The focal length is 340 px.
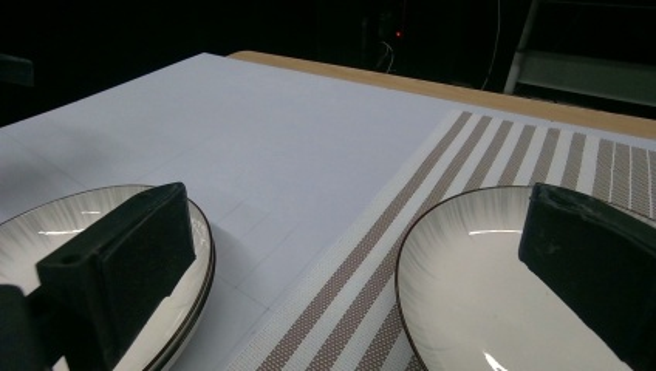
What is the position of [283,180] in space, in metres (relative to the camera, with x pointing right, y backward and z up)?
(-0.041, -0.320, 0.005)

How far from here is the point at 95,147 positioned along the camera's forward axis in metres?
0.39

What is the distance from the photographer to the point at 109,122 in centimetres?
44.3

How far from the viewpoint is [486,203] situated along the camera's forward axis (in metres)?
0.26

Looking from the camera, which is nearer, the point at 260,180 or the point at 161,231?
the point at 161,231

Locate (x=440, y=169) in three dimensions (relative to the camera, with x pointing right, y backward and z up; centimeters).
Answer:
(10.6, -31.5, 1.5)

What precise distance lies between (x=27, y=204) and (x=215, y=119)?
20.8cm

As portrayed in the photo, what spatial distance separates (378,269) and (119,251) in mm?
191

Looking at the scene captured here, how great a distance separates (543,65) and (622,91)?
0.30 meters

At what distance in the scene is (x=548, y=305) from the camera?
201 mm

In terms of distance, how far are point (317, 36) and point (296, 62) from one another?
1095 mm

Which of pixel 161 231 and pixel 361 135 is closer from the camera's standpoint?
pixel 161 231

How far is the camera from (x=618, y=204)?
262 millimetres

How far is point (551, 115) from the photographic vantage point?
0.40m

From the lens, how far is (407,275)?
21.6 centimetres

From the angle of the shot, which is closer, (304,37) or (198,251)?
(198,251)

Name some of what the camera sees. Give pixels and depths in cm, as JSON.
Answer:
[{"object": "striped mat", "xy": [381, 268], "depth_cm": 23.3}]

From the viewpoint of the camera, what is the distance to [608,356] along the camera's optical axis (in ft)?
0.58
